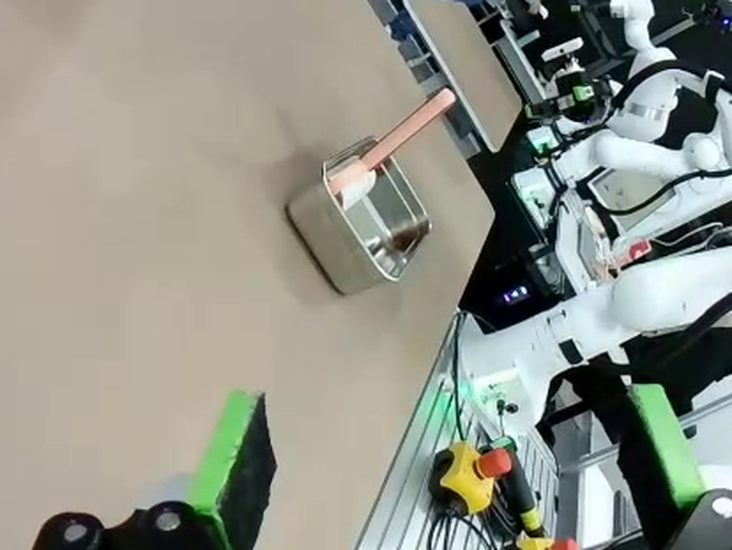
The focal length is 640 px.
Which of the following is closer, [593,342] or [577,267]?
[593,342]

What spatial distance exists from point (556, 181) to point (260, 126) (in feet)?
5.54

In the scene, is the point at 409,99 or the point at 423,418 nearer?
the point at 423,418

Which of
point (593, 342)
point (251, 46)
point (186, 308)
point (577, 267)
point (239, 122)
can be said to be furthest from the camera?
point (577, 267)

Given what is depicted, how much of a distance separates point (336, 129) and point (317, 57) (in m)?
0.12

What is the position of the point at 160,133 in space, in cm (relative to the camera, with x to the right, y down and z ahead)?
(-16.4, -10.8, 48.1)

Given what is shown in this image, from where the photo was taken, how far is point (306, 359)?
519 mm

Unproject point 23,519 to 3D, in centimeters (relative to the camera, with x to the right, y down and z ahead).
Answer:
(-16.7, 11.9, 26.7)

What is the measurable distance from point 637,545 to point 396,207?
20.50 inches

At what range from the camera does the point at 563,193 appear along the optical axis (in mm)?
2123

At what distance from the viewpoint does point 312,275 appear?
0.58m

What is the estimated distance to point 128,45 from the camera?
488mm

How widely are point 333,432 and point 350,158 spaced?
26.9cm

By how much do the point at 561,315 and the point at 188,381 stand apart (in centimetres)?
77.1

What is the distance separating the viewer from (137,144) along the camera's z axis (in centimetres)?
45.3

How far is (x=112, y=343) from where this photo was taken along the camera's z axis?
36.3cm

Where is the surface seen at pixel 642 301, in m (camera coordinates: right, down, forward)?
(0.419, 0.045, 0.916)

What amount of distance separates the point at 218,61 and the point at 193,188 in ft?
0.59

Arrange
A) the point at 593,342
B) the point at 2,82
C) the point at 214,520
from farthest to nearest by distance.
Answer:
the point at 593,342 → the point at 2,82 → the point at 214,520

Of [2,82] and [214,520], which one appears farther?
[2,82]

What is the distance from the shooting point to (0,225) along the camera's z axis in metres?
0.33

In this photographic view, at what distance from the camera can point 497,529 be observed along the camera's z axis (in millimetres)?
941

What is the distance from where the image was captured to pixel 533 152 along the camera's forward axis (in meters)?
2.56
